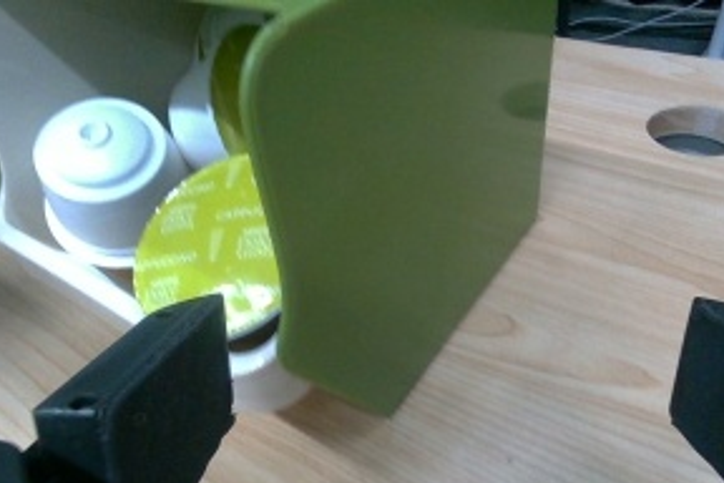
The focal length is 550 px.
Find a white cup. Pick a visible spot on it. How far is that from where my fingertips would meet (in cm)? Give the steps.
Where the fingertips would meet: at (439, 343), depth ~ 11.2 cm
White cup: at (109, 167), depth ~ 15.5 cm
Ahead = object depth - fingertip depth = 15.5 - 11.2 = 4.3 cm
Right of the fingertips ~ -9.1 cm
Down from the fingertips ~ -4.7 cm
Total distance = sqrt(ahead**2 + right**2 + down**2) = sqrt(4.3**2 + (-9.1)**2 + (-4.7)**2) = 11.1 cm
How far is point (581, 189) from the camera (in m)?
0.254
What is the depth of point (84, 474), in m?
0.060
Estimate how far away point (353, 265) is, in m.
0.129
